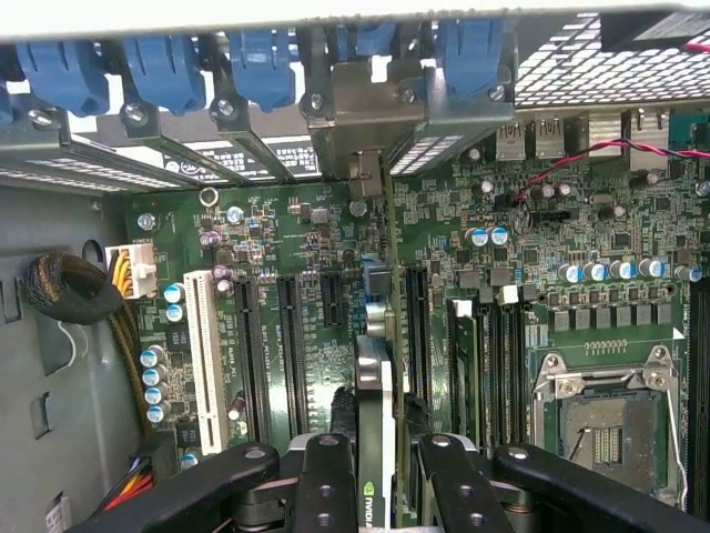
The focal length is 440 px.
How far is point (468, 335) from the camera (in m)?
0.20
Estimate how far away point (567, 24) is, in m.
0.10
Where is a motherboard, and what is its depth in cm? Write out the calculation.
Pixel: (544, 310)
Endpoints: (159, 287), (688, 331)
Span in pixels = sqrt((688 - 159)^2 + (331 - 287)^2) = 531 px
Physical span: about 26.5 cm
Depth = focal length * physical span / span in pixels = 440 * 26.5 / 531 = 22.0 cm
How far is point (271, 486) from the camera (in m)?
0.09
